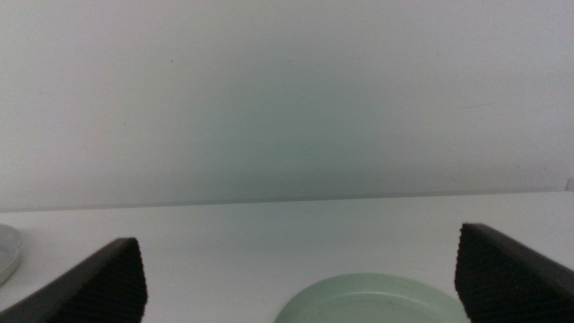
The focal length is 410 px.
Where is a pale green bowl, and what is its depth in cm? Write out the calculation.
Location: (377, 303)
Edges: (291, 297), (453, 297)
Span in pixels = 453 - 291 = 162 px
True span ≈ 15.8 cm
Distance from the camera = focal length * true span / span in pixels = 410 * 15.8 / 162 = 40.0 cm
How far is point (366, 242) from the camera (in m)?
0.509
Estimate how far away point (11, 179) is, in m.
0.663
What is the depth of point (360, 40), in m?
0.596
